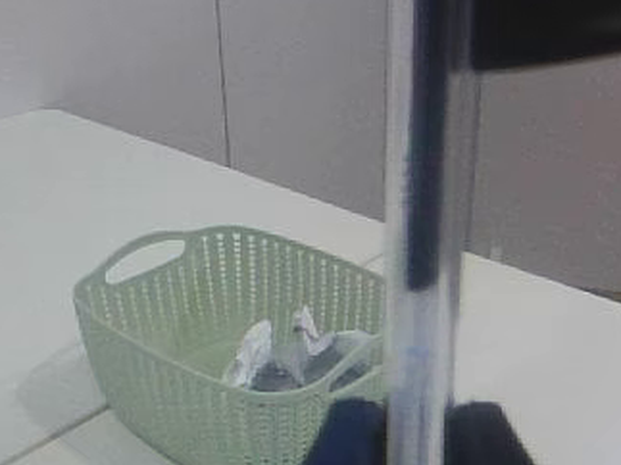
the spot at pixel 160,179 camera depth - 104 cm
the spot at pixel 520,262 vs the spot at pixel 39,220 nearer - the spot at pixel 39,220
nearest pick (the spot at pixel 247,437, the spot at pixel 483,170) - the spot at pixel 247,437
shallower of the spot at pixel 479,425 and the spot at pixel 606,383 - the spot at pixel 479,425
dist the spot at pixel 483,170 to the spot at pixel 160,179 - 120 cm
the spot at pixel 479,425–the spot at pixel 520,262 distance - 210 cm
